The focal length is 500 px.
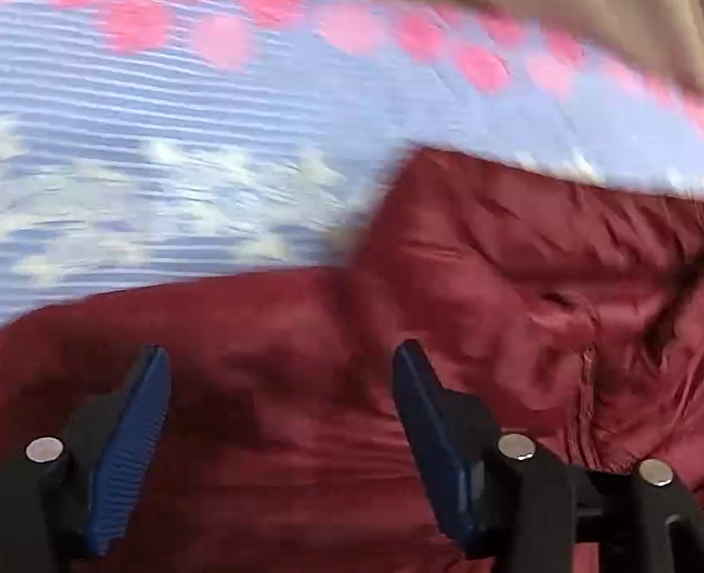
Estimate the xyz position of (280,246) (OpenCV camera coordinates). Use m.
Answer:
(-0.027, -0.015, 0.186)

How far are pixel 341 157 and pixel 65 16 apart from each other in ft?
0.469

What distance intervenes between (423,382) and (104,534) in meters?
0.070

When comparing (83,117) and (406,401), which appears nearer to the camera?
(406,401)

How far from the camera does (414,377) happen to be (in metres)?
0.109

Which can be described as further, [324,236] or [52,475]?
[324,236]

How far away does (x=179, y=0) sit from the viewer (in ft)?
0.663

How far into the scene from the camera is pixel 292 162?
201mm

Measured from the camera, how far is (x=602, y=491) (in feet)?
0.265

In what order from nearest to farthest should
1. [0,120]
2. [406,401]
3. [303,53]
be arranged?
[406,401] < [0,120] < [303,53]

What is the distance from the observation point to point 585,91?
0.256m

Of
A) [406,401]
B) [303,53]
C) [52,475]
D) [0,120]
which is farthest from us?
[303,53]

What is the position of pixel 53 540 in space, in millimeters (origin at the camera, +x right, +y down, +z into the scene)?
(-41, 39, 57)

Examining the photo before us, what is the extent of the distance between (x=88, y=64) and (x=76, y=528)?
0.624 feet

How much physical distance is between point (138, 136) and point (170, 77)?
0.034 m

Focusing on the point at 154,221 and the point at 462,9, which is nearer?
the point at 154,221

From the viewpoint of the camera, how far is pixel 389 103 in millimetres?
224

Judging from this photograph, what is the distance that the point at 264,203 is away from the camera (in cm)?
19.0

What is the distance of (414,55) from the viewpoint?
239mm

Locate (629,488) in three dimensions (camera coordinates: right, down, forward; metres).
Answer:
(0.051, 0.037, 0.075)

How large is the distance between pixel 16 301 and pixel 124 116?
0.287ft

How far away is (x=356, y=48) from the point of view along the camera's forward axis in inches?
9.14

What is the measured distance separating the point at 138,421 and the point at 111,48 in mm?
171
